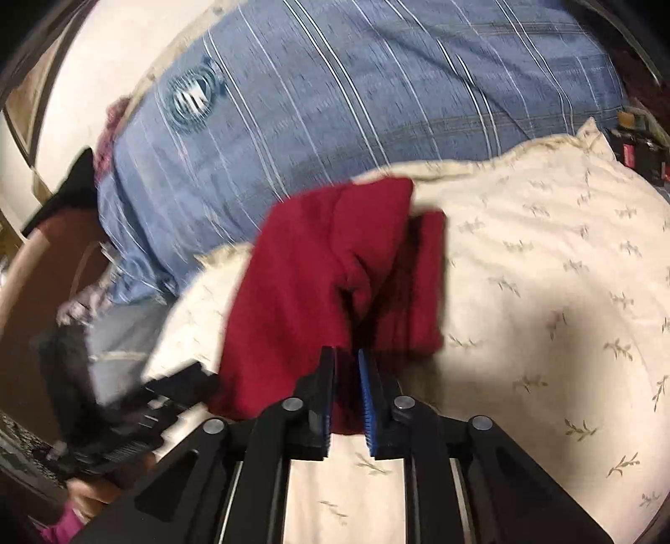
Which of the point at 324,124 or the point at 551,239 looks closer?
the point at 551,239

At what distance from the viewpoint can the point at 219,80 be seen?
28.5 cm

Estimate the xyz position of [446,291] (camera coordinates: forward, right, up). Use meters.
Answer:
(0.188, 0.083, -0.006)

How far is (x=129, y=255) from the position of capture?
1.770 ft

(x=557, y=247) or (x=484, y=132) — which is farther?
(x=484, y=132)

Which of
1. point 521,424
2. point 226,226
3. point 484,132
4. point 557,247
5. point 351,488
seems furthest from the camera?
point 226,226

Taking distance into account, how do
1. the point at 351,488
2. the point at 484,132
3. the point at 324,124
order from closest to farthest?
the point at 351,488, the point at 484,132, the point at 324,124

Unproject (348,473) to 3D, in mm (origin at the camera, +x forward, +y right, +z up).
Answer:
(140, 6, -127)

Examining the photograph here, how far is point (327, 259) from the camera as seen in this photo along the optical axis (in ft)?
0.642

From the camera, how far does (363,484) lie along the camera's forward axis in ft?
0.423

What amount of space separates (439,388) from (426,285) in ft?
0.257

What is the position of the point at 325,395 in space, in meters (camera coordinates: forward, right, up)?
(0.084, -0.005, -0.039)

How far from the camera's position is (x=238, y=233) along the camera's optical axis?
16.97 inches

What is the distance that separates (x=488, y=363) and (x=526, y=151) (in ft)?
0.933

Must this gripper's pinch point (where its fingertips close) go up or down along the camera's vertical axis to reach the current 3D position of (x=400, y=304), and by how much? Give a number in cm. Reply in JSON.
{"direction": "up", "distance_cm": 2.2}

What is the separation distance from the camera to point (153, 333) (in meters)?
0.487

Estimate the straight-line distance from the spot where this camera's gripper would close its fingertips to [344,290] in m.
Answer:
0.056

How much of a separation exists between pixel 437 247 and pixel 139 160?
61.3 centimetres

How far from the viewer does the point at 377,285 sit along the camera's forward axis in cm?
18.1

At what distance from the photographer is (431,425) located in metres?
0.065

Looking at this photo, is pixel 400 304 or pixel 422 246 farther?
pixel 422 246

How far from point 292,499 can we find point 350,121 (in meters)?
0.409

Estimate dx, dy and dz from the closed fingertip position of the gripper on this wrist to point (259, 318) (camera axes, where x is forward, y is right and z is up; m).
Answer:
(0.066, -0.064, 0.010)

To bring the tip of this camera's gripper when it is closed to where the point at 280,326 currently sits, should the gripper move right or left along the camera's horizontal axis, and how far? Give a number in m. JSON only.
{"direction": "left", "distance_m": 0.044}

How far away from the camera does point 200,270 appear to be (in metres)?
0.524

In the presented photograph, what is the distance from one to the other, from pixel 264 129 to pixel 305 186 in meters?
0.114

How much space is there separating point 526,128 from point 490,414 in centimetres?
33.5
